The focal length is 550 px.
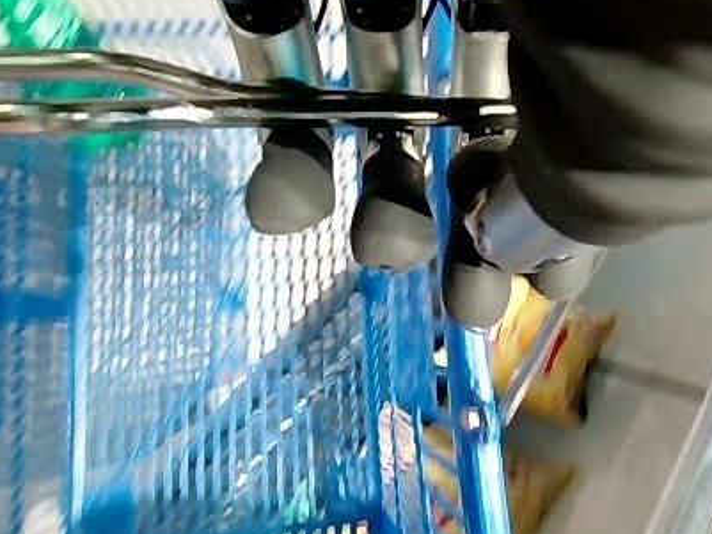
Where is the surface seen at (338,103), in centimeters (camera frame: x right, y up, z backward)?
(-0.4, 3.5, -12.0)

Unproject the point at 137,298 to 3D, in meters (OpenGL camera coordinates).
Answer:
(-0.154, -0.023, -0.407)

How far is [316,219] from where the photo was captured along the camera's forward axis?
0.397 feet

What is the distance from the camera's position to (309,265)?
0.43m

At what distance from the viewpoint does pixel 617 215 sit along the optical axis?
73mm

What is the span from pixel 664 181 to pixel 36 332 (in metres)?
0.37

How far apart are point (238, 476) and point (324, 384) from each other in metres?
0.09

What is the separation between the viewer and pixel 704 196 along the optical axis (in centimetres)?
6.7

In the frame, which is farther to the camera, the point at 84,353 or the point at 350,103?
the point at 84,353

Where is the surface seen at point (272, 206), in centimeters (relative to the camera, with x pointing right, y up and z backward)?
(-1.7, 1.2, -11.6)

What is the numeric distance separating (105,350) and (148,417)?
5.6 cm

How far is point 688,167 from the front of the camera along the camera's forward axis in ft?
0.20

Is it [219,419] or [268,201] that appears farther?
[219,419]

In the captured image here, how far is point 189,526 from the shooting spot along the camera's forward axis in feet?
1.30

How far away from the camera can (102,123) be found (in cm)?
12.3

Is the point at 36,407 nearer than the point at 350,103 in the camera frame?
No

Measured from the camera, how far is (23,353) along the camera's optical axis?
0.34 metres

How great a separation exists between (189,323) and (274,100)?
323mm

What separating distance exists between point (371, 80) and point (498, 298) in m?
0.06

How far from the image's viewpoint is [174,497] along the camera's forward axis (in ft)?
1.31
